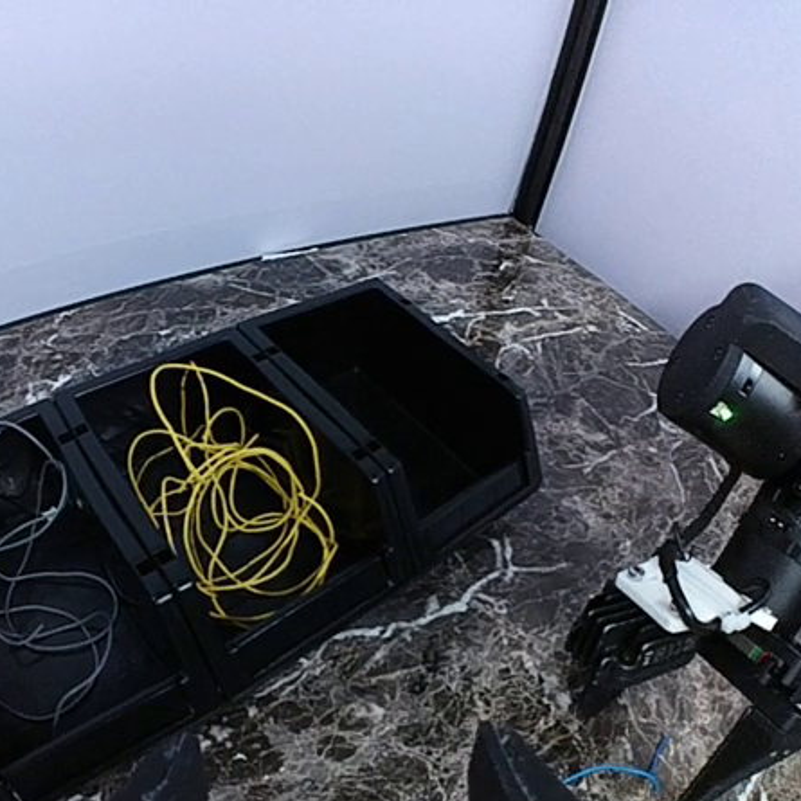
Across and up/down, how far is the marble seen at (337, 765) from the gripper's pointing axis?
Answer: The alignment correction needed for the marble seen at (337, 765) in the gripper's own frame is 3 mm right and 174 mm down.
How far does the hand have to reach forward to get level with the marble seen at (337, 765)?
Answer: The marble seen at (337, 765): 123 mm.
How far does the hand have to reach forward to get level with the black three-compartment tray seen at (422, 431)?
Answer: The black three-compartment tray seen at (422, 431): 342 mm.
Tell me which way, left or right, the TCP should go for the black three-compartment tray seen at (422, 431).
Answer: right
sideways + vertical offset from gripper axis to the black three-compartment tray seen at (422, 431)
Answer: It's 65 mm right and 90 mm down in the gripper's frame.
